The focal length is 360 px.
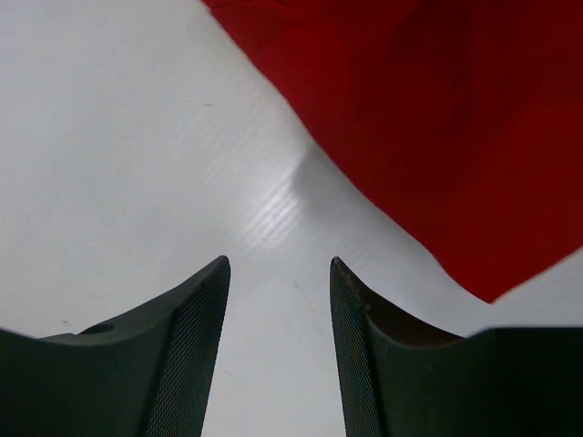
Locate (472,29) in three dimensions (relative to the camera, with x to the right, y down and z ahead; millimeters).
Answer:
(80, -85, 157)

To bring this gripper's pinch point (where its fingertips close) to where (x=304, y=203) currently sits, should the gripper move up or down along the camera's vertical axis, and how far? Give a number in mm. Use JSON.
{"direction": "up", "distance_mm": 27}

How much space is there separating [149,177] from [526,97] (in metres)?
0.21

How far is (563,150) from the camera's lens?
16.2cm

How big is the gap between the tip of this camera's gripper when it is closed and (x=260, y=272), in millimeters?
81

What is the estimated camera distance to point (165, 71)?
0.20 m

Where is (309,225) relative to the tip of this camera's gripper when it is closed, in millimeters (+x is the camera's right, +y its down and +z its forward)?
(16, -15, 61)

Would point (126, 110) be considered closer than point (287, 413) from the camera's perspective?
Yes

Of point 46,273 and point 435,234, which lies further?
point 46,273

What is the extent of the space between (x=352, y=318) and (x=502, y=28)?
0.15m

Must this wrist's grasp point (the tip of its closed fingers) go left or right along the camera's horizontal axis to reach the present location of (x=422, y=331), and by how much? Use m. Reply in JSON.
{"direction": "right", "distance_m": 0.033}

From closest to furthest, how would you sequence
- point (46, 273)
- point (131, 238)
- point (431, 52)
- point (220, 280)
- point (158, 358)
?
point (158, 358) → point (220, 280) → point (431, 52) → point (131, 238) → point (46, 273)

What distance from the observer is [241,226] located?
0.22 metres

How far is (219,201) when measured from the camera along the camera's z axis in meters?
0.22

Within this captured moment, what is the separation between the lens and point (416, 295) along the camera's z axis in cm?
21.0

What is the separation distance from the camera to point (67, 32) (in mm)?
207

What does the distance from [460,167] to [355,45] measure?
78mm

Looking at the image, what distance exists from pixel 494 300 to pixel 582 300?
0.05 m

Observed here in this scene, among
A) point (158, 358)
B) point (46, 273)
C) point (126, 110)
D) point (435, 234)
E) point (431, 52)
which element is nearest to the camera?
point (158, 358)

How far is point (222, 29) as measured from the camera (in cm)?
18.5

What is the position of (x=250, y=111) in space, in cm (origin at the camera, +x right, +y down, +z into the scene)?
(-2.2, -6.1, 19.7)

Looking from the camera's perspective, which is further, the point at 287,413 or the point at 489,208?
the point at 287,413

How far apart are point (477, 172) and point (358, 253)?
76 millimetres

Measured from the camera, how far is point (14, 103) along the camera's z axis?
23.0cm

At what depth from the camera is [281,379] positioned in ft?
0.83

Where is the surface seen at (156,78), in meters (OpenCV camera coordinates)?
(-0.077, -0.082, 0.203)

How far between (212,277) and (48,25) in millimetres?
199
